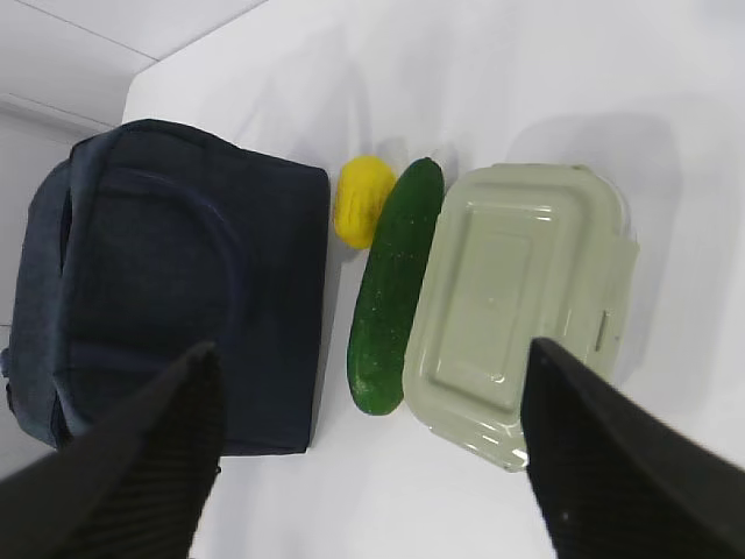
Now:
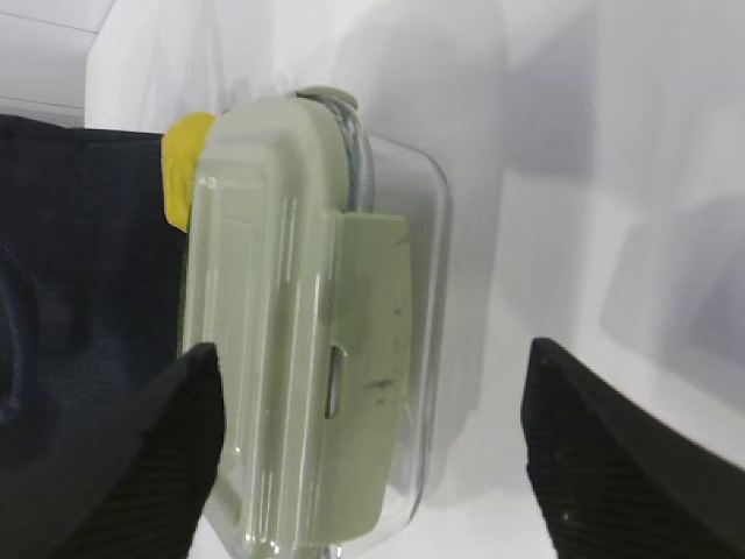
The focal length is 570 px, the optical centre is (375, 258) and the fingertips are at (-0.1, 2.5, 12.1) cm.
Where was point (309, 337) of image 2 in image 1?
[591, 305]
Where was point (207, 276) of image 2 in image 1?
[461, 268]
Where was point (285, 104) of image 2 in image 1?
[567, 171]
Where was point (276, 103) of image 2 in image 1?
[555, 169]
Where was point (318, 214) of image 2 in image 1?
[607, 237]
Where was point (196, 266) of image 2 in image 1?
[449, 261]
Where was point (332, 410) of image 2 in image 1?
[600, 347]
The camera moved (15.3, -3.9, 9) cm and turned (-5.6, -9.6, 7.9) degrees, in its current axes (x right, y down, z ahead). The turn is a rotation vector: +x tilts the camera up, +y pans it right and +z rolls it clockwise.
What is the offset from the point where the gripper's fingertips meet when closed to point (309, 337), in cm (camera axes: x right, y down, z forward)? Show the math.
Same point in image 1: (591, 305)
Lens distortion: small
Without the rotation = (591, 305) rotated by (5.6, 9.6, -7.9) degrees = (709, 211)
Parallax in x = 709 - 309 = 400 px
Pixels from centre = 709 - 375 = 334 px
Depth = (focal length * move right - pixels from centre * move ahead) / parallax = (570 * 15.3 - 334 * 9) / 400 = (8721 - 3006) / 400 = 5715 / 400 = 14.3 cm
Right of the camera = (x - centre x) * depth / focal length = (309 - 375) * 14.3 / 570 = -1.7 cm
Down from the camera = (y - centre y) * depth / focal length = (337 - 258) * 14.3 / 570 = 2.0 cm
From the fingertips = (right, down, depth) - fingertips = (-1.7, 2.0, 14.3) - (-0.1, 2.5, 12.1) = (-1.6, -0.5, 2.2) cm
Would closing now pinch that exact spot? no
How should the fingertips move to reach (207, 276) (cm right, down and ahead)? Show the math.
Same point in image 1: (461, 268)
Lens distortion: small
Without the rotation = (461, 268) rotated by (5.6, 9.6, -7.9) degrees = (559, 192)
Parallax in x = 559 - 207 = 352 px
Pixels from centre = 559 - 375 = 184 px
Depth = (focal length * move right - pixels from centre * move ahead) / parallax = (570 * 15.3 - 184 * 9) / 352 = (8721 - 1656) / 352 = 7065 / 352 = 20.1 cm
Right of the camera = (x - centre x) * depth / focal length = (207 - 375) * 20.1 / 570 = -5.9 cm
Down from the camera = (y - centre y) * depth / focal length = (276 - 258) * 20.1 / 570 = 0.6 cm
From the fingertips = (right, down, depth) - fingertips = (-5.9, 0.6, 20.1) - (-0.1, 2.5, 12.1) = (-5.8, -1.9, 8.0) cm
Would closing now pinch that exact spot? no
